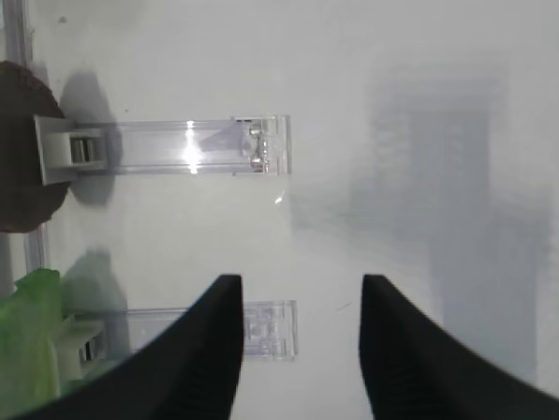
Query: For a loop over y counting up from 0 in top-left-origin pixel coordinates, which is reached first, the patty seen at x=19, y=150 or the lettuce seen at x=29, y=337?
Result: the patty
Query: Shifting the gripper to the camera's right: is that moving closer to the lettuce seen at x=29, y=337?
Result: no
